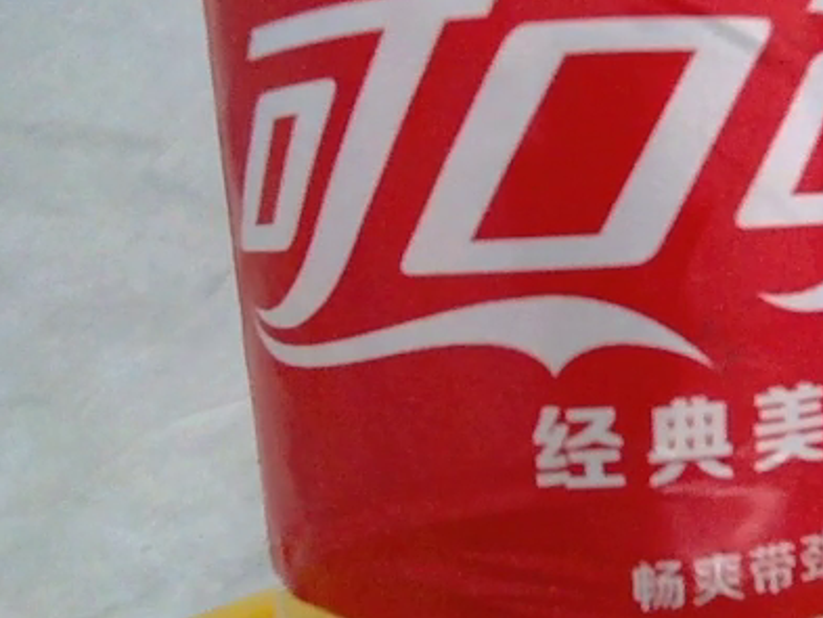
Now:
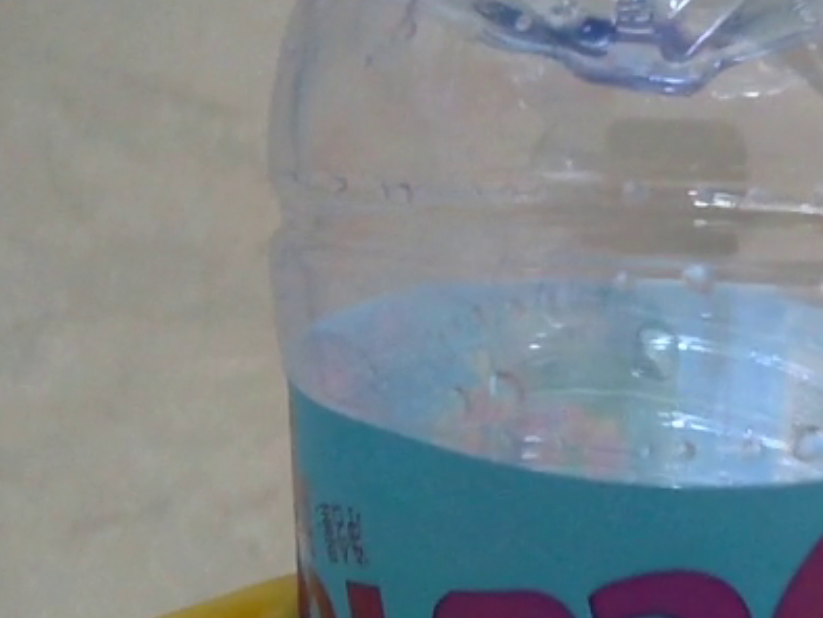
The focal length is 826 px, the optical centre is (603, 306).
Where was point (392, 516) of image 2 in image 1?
moved
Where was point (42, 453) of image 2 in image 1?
[18, 556]
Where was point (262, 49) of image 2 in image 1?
[170, 63]
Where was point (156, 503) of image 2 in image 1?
[150, 585]
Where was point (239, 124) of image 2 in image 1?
[161, 153]
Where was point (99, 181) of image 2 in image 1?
[20, 248]
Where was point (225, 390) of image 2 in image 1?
[201, 448]
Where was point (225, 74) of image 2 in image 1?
[134, 100]
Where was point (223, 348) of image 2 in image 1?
[190, 403]
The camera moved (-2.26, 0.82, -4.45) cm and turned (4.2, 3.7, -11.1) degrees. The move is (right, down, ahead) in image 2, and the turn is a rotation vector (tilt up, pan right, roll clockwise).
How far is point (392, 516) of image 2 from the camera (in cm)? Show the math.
In image 1: it moved, so can't triangulate
Depth ≈ 6.8 cm
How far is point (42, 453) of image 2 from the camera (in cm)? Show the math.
In image 1: (18, 556)
Lens distortion: too large to triangulate
Depth ≈ 29.9 cm
